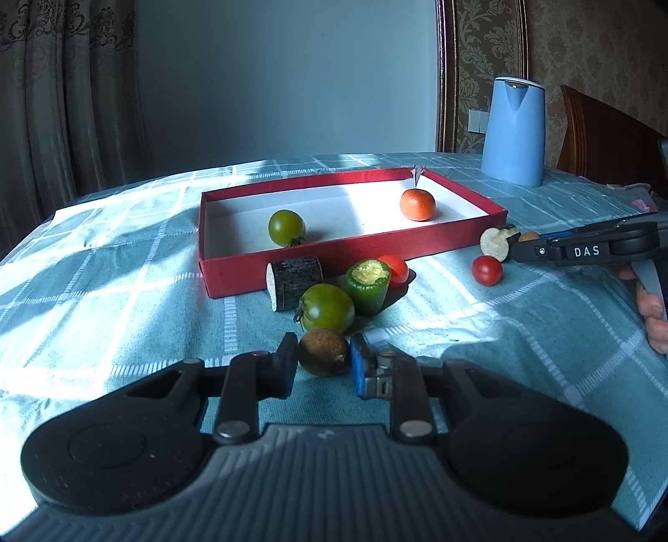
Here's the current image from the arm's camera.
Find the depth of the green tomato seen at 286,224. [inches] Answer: 11.1 in
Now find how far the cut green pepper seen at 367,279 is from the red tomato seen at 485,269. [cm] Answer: 10.8 cm
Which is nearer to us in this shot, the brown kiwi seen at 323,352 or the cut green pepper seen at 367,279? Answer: the brown kiwi
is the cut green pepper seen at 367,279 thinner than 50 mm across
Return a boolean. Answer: true
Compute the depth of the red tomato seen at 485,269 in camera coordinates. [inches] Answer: 9.2 in
